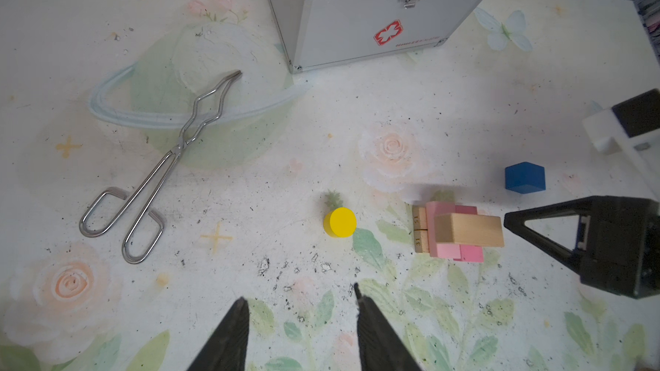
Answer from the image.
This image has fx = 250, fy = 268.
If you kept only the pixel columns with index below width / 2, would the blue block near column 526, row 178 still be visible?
no
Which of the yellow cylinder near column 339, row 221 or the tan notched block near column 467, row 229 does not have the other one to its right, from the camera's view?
the tan notched block
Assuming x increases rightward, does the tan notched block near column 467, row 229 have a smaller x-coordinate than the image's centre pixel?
no
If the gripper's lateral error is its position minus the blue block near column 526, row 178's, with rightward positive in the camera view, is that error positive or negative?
negative
